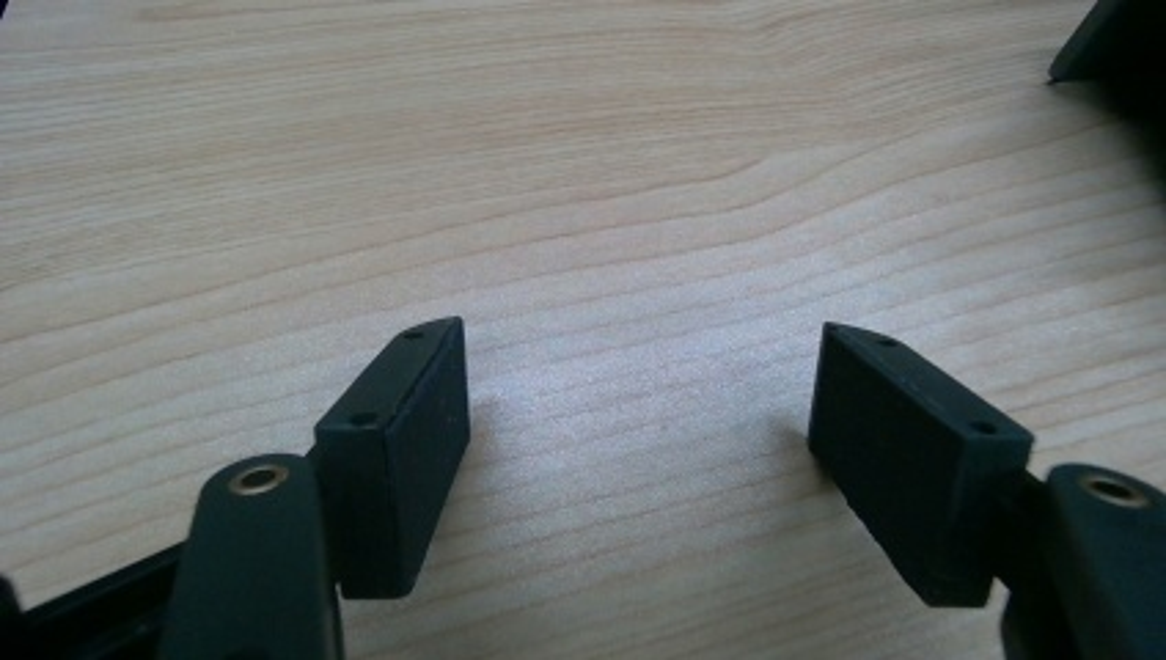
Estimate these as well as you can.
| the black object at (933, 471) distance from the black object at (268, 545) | 3.2 in. |
